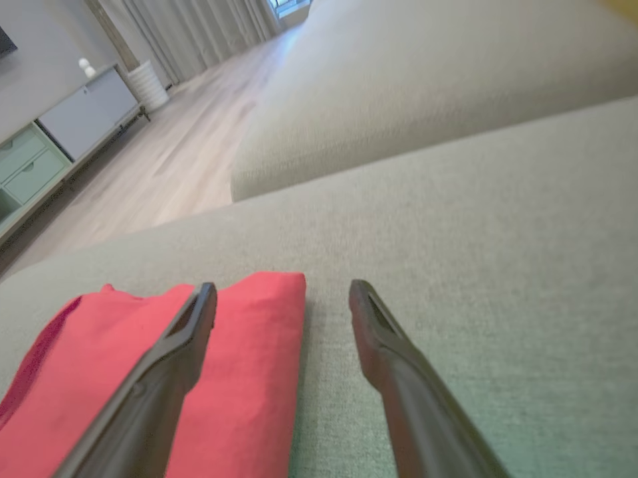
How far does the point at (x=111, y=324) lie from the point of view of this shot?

7.5 in

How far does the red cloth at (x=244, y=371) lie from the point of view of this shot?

5.2 in

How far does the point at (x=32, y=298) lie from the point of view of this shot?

13.7 in

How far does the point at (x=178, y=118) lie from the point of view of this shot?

92.8 in

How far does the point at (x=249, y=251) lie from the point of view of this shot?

10.0 in

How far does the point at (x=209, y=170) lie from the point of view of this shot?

56.4 in

